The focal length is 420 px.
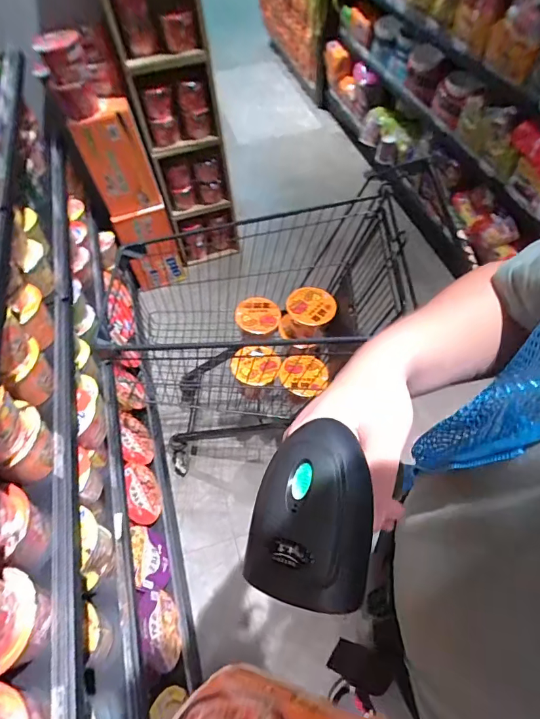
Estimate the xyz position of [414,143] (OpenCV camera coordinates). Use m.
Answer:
(0.670, -1.002, 1.928)

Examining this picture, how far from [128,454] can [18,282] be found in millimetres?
645

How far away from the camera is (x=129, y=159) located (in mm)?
1507

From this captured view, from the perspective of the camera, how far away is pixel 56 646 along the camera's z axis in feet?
2.077

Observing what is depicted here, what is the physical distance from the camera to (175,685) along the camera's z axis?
102.0 centimetres

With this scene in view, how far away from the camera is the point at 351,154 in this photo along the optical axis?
2196 millimetres

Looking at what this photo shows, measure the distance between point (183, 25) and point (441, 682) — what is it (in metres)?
1.680

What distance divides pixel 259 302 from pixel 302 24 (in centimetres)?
199.1

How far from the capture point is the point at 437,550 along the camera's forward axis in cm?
31.6

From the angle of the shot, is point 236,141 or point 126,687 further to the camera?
point 236,141

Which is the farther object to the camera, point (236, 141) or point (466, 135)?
point (236, 141)

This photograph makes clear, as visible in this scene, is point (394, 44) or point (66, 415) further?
point (394, 44)

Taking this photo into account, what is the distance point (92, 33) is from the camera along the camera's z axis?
1309mm

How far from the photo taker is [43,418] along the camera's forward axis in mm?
807

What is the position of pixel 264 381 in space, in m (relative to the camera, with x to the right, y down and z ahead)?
(-0.015, 0.059, 1.118)

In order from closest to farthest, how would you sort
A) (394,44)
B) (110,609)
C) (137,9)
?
(110,609) < (137,9) < (394,44)

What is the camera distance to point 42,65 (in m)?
1.335

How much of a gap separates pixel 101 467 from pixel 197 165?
3.834 feet

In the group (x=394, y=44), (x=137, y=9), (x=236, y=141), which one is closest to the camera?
(x=137, y=9)

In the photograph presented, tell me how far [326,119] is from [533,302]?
247.6cm

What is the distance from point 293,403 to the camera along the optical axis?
1.201 metres

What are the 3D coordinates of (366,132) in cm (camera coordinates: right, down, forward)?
(46.6, -110.3, 201.9)

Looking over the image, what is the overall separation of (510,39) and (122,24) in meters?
1.142
